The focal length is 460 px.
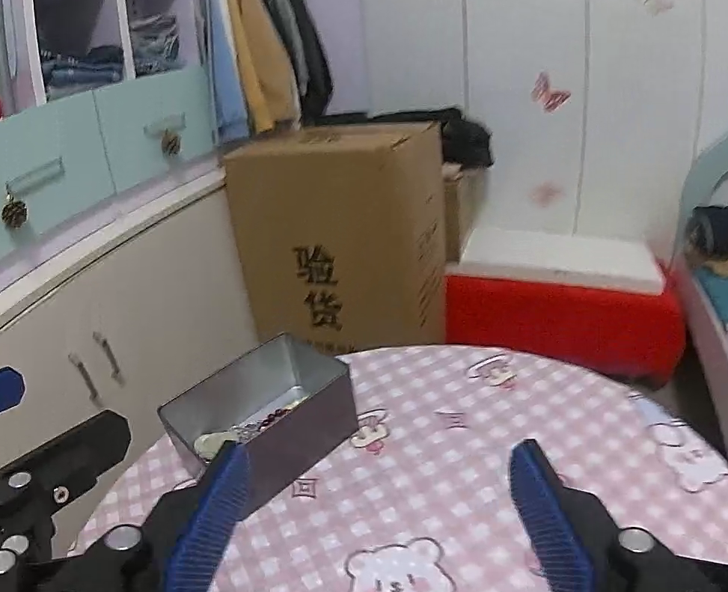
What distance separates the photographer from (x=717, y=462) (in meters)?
0.29

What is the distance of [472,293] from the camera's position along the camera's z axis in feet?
4.45

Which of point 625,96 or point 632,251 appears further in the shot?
point 632,251

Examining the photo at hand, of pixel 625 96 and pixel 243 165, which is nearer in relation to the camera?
pixel 243 165

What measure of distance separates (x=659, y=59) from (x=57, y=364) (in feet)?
5.80

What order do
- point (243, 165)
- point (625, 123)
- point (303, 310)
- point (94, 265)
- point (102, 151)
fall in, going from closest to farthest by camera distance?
point (94, 265), point (102, 151), point (243, 165), point (303, 310), point (625, 123)

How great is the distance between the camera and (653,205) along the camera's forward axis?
4.428ft

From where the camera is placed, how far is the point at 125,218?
89.3 centimetres

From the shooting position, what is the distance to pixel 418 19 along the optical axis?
4.395ft

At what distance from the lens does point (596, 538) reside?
7.0 cm

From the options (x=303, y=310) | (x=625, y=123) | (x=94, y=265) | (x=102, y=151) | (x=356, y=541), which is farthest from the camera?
(x=625, y=123)

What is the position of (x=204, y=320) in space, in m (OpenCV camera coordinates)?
(-0.383, 0.055, 1.065)

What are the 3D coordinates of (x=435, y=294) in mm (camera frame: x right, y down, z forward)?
(188, -5, 1220)

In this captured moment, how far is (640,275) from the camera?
1.21m

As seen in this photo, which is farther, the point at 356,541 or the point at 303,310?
the point at 303,310

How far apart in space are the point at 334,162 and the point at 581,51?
3.124ft

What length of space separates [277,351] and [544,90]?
132.7 cm

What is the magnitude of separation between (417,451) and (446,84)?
4.494 ft

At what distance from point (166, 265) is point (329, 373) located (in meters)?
0.67

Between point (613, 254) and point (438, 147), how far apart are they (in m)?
0.70

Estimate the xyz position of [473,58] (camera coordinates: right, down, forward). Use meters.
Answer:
(0.349, -0.789, 1.350)

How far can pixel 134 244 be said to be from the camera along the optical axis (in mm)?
840

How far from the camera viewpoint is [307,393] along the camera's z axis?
453mm
